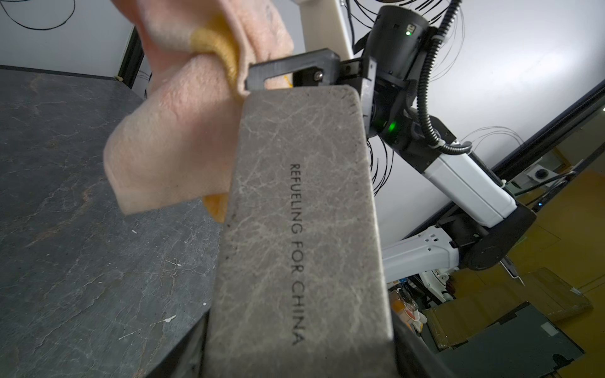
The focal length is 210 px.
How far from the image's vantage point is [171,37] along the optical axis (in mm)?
121

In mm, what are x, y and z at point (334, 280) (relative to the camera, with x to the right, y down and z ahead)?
(13, 32, 81)

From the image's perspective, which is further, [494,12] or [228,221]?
[494,12]

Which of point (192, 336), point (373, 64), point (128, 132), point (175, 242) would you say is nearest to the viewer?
point (192, 336)

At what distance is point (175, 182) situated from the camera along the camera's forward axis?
0.505 ft

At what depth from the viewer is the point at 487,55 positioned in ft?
1.705

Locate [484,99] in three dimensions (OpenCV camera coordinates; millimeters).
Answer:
(482, -224, 551)

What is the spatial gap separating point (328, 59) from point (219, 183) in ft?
0.416

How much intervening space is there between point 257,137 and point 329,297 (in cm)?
8.2

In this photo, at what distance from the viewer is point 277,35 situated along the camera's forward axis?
0.492 feet

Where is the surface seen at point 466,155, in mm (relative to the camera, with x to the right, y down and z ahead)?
(221, -45, 281)

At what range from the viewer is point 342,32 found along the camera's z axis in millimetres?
184

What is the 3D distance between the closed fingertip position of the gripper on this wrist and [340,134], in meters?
0.084

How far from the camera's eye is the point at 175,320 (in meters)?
0.311

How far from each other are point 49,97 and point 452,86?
0.913 m

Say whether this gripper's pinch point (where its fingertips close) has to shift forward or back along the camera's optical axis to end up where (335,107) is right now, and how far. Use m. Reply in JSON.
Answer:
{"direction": "forward", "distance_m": 0.026}

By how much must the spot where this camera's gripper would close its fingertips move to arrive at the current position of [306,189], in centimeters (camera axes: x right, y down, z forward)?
(0.3, -5.1, 0.5)

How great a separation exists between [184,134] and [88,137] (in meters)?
0.448

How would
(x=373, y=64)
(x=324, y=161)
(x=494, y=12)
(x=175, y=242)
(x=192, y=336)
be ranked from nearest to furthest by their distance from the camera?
(x=192, y=336), (x=324, y=161), (x=373, y=64), (x=175, y=242), (x=494, y=12)

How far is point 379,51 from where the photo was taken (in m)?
0.219

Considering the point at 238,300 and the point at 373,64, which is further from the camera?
the point at 373,64

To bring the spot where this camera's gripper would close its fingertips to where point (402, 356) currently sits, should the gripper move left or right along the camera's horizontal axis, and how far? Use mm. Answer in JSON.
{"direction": "right", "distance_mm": 34}

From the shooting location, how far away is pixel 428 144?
26.7 centimetres

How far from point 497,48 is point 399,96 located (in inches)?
19.82

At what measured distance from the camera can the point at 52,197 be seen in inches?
12.26
